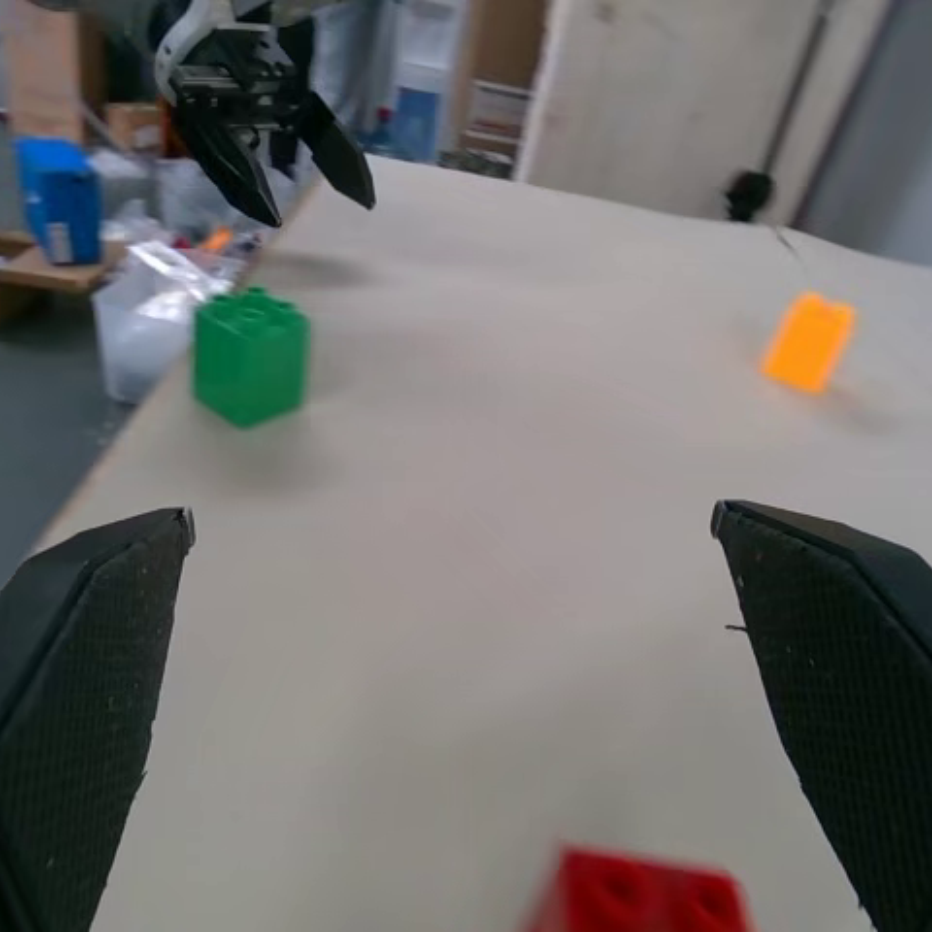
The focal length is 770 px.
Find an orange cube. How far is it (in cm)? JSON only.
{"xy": [812, 338], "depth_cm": 40.5}
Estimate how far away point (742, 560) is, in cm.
9.6
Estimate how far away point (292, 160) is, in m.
0.439
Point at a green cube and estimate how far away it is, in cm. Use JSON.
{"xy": [251, 338], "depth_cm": 27.4}
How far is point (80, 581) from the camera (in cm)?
7.3
